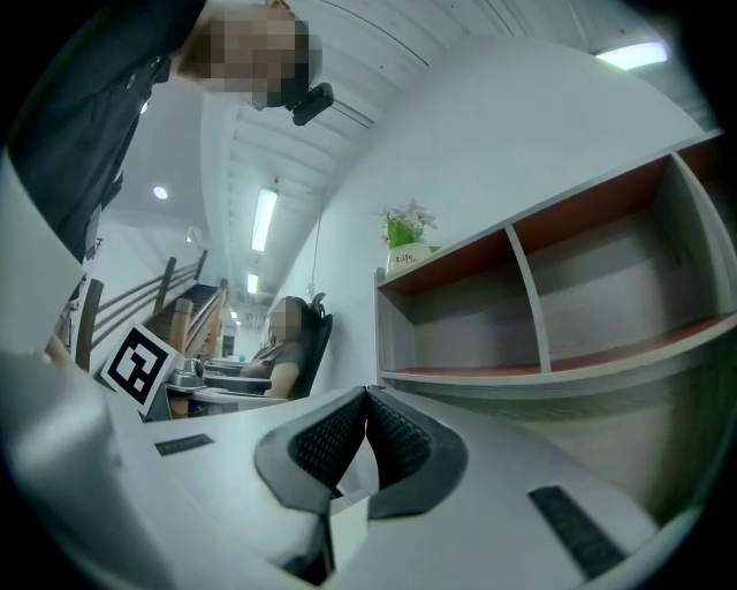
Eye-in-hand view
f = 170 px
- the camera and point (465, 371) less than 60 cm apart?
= Yep.
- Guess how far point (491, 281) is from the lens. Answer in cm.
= 33
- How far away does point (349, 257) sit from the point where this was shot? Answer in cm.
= 93
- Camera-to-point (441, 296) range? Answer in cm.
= 43
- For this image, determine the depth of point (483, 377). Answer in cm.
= 20
